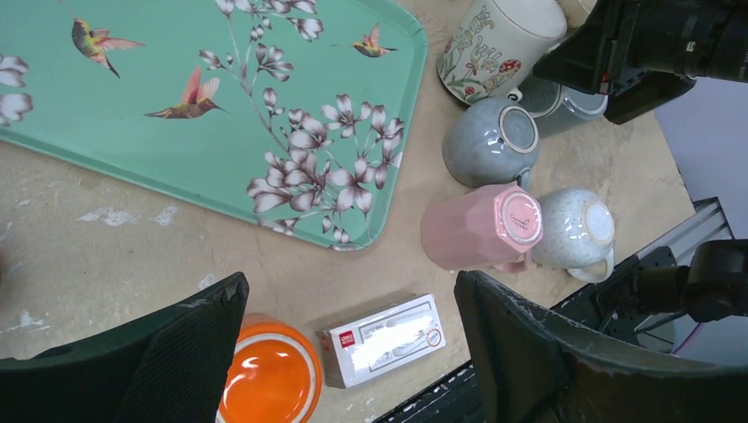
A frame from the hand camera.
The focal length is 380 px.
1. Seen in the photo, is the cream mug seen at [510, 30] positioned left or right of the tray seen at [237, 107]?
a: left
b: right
b
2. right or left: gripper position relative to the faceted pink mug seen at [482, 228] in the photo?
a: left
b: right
a
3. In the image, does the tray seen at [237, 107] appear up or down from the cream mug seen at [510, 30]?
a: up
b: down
b
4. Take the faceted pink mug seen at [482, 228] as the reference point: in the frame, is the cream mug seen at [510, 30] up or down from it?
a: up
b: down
a
